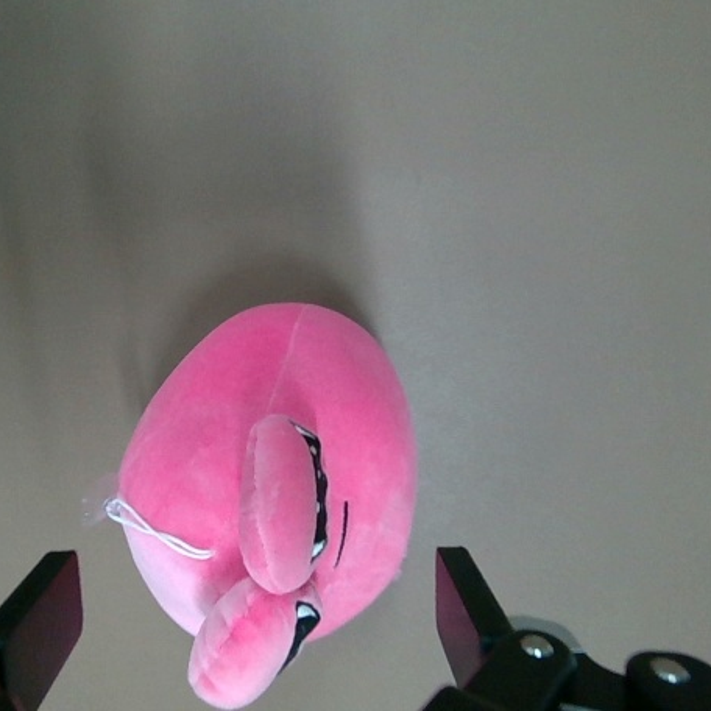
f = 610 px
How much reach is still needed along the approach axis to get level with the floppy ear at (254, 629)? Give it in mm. 54 mm
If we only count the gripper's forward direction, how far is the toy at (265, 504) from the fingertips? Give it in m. 0.046 m
